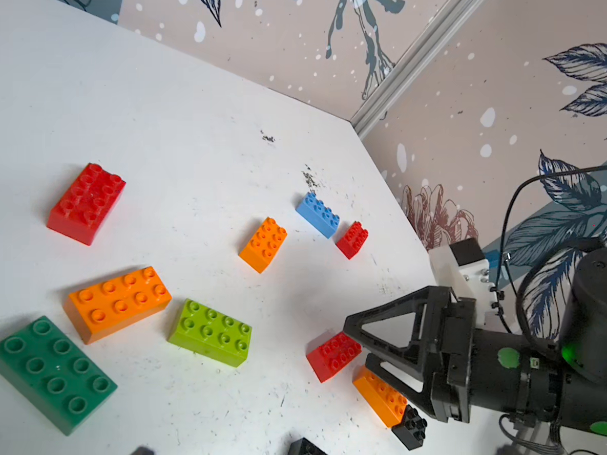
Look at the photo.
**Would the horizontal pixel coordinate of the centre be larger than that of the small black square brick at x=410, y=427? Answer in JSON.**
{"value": "no"}

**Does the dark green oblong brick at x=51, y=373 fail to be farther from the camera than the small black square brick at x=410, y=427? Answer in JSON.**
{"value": "yes"}

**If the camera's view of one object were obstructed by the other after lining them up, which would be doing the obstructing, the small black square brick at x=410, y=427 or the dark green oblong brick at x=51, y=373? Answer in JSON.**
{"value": "the dark green oblong brick"}

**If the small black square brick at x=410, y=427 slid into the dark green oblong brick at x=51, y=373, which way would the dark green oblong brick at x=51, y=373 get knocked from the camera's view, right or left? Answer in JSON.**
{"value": "left"}

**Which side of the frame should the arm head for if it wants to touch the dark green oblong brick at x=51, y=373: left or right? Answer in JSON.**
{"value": "left"}

